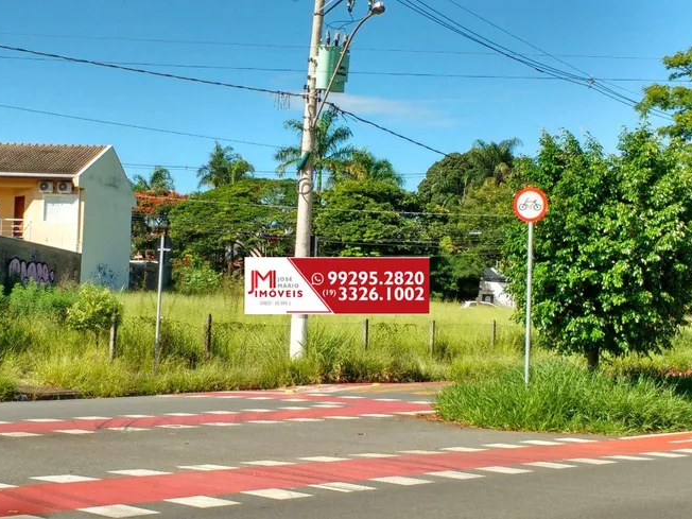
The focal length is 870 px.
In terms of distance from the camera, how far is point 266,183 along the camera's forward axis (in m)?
58.1

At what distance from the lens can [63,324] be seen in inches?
758

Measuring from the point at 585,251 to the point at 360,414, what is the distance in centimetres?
431

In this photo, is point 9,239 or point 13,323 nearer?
point 13,323

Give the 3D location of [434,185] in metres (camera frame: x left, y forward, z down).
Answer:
(-7.16, 71.09, -6.01)

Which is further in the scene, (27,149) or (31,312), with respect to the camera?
(27,149)

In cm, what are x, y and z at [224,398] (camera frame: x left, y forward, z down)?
(220, 1574, 251)

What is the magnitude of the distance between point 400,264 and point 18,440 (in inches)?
426

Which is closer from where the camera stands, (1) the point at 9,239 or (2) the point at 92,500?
(2) the point at 92,500

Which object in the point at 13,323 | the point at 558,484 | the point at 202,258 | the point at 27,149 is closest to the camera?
the point at 558,484

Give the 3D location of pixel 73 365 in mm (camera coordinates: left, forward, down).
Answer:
(5183, 16462, 2021)

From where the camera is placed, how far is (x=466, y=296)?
63367mm

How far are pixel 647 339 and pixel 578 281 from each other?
5.00 feet

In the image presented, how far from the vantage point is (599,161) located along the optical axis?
1409cm

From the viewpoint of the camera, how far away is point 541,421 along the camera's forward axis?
1223 centimetres

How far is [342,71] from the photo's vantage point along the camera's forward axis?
19.9m

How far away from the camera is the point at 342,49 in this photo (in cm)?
1976

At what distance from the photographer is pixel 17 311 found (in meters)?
20.2

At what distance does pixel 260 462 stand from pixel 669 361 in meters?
21.8

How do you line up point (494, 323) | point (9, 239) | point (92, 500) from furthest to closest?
point (9, 239) → point (494, 323) → point (92, 500)

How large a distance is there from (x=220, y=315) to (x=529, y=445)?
1543 centimetres

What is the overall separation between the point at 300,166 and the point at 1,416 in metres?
9.53

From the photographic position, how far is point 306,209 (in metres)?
19.7
